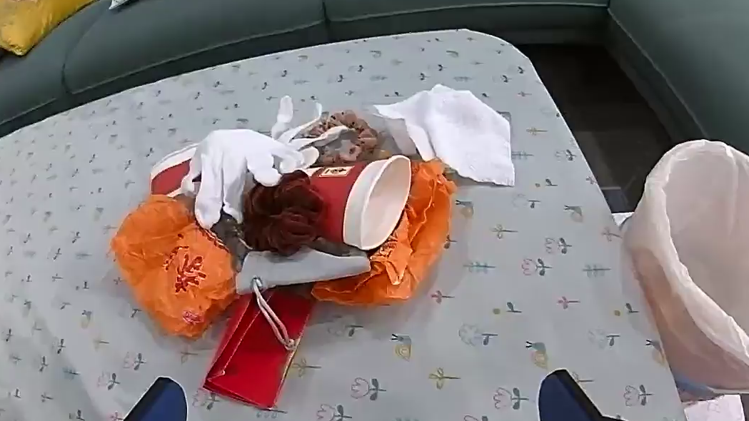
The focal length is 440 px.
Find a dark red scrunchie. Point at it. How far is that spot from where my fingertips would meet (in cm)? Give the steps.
Where the fingertips would meet: pixel (358, 364), depth ≈ 13.1 cm
Dark red scrunchie: pixel (282, 212), depth ≈ 32.8 cm
Forward = object depth - fingertip depth = 32.8 - 13.1 = 19.7 cm
Right of the fingertips ≈ -5.8 cm
Down from the fingertips ≈ -6.2 cm
Straight-line distance = sqrt(forward^2 + right^2 + down^2) = sqrt(19.7^2 + (-5.8)^2 + (-6.2)^2) = 21.5 cm
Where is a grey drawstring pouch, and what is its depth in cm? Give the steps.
Pixel: (301, 271)
Opposite edges: (236, 275), (365, 253)
Size in pixels = sqrt((365 - 236)^2 + (275 - 253)^2) = 131 px
Physical size ≈ 9.6 cm
Distance from the camera = focal length * physical size / size in pixels = 440 * 9.6 / 131 = 32.2 cm
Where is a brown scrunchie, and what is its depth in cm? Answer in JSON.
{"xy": [350, 135], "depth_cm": 43.8}
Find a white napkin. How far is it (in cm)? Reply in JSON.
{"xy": [458, 135], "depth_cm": 39.5}
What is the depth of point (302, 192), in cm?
32.9
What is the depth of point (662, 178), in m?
0.317
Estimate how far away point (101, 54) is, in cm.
88.5
